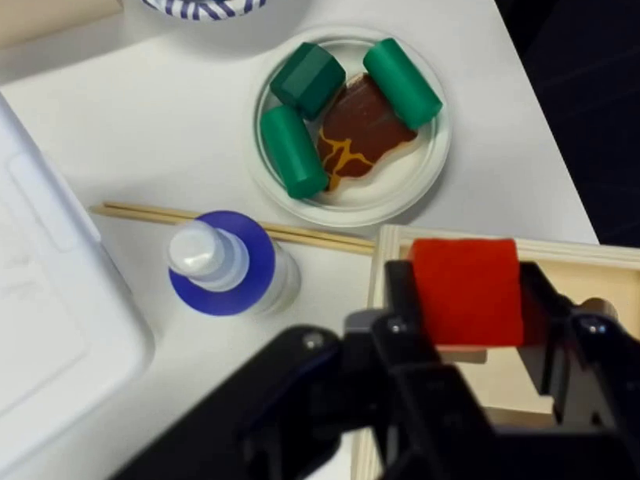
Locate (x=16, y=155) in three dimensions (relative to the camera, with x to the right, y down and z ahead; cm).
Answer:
(-15.7, -4.4, 30.9)

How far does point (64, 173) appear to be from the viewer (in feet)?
1.43

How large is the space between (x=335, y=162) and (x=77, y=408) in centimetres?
22.4

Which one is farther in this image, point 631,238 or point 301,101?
point 631,238

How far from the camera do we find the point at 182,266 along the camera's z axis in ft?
0.74

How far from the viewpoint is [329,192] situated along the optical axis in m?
0.41

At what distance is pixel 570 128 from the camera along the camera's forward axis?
3.924ft

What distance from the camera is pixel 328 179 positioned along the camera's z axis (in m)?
0.41

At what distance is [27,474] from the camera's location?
404 mm

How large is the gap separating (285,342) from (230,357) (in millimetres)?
300

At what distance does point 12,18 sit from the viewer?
1.385 feet

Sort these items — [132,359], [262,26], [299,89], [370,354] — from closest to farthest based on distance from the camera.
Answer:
1. [370,354]
2. [132,359]
3. [299,89]
4. [262,26]

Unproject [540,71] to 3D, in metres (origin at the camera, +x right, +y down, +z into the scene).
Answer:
(0.479, -0.365, 1.217)

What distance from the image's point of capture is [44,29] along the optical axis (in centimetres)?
44.4

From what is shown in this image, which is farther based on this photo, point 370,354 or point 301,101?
point 301,101

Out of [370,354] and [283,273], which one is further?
[283,273]

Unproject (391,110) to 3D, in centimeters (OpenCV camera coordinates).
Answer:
(5.2, -9.4, 41.2)

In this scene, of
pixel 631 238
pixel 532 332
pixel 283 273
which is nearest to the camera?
pixel 532 332

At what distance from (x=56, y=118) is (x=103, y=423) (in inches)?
8.83

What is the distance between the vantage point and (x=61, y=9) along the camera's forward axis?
42.8 cm

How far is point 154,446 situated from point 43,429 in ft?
0.75

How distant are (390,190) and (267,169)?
3.52 inches

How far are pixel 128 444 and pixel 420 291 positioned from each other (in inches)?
12.65
